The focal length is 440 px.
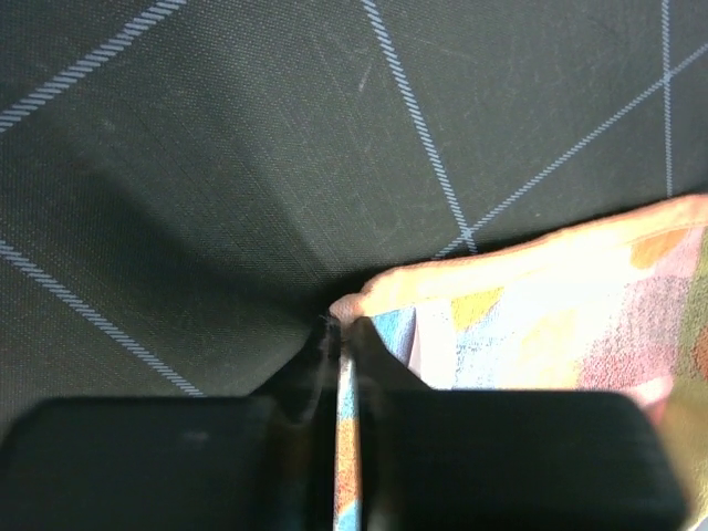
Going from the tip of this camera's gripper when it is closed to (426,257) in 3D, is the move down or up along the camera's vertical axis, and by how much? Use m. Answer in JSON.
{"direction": "up", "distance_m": 0.022}

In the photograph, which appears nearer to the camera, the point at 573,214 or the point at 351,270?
the point at 351,270

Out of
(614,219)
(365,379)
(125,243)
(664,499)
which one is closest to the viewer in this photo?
(664,499)

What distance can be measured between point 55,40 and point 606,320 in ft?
0.795

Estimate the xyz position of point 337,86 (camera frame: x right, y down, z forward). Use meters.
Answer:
(-0.005, -0.049, 0.117)

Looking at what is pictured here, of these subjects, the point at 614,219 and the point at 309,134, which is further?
the point at 614,219

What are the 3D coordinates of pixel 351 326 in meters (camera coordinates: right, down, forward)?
(-0.001, 0.017, 0.129)

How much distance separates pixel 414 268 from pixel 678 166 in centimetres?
14.4

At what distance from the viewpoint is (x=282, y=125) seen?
116mm

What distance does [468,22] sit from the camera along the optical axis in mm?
125

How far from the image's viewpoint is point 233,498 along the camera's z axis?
1.15 inches

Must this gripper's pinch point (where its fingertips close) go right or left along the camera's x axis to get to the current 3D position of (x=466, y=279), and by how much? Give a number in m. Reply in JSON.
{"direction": "right", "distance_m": 0.045}

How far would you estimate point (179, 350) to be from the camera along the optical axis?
0.132 metres

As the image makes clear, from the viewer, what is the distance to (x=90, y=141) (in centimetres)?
9.9

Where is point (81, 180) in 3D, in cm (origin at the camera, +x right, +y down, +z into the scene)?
(-6.5, -2.1, 10.2)

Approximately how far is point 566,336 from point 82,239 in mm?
205

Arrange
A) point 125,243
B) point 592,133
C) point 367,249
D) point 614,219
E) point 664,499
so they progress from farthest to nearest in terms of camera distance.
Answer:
point 614,219, point 592,133, point 367,249, point 125,243, point 664,499

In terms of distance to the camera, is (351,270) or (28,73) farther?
(351,270)

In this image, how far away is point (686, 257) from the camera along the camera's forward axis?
227mm

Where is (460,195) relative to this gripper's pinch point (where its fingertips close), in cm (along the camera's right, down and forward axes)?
(4.0, -4.4, 0.2)

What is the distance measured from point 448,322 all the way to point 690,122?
140 millimetres

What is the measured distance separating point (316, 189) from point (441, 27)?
0.190 feet

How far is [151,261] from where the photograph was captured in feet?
0.383

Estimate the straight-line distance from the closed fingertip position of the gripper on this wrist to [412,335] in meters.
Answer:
0.031

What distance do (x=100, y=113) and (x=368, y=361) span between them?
0.083 m

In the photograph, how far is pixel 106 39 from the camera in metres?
0.092

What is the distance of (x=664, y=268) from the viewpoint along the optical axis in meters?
0.222
